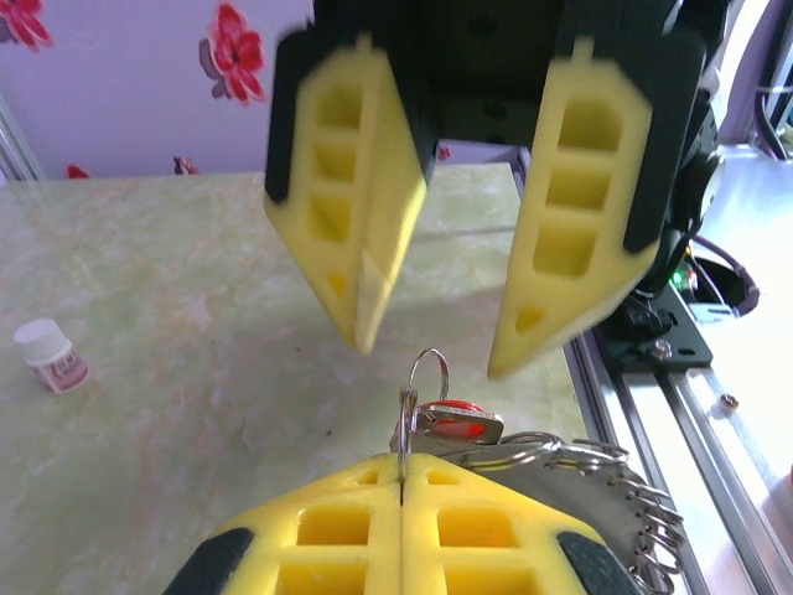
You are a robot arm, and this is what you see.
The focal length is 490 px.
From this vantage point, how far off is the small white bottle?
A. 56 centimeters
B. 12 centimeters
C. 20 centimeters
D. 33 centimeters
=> D.
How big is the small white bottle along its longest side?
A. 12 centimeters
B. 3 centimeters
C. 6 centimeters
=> C.
